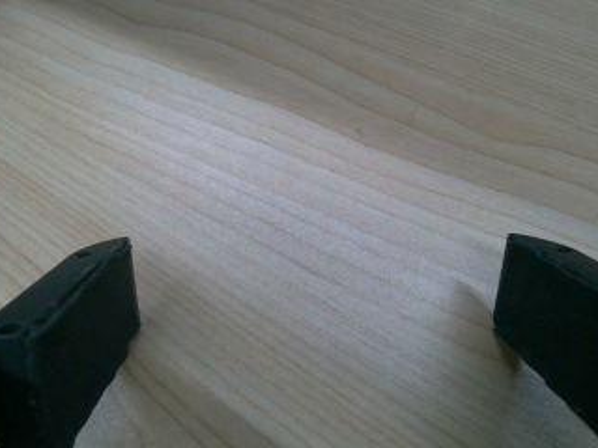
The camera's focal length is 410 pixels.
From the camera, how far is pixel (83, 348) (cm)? Close to 6.2 centimeters.
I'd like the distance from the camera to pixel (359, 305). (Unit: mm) Roughly 100 millimeters from the viewpoint.
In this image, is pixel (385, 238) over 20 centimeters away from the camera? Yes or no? no
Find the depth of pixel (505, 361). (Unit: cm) Its depth is about 9.6 centimeters.
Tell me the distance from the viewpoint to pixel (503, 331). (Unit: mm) 93 millimeters.
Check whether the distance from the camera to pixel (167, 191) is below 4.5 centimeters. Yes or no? no
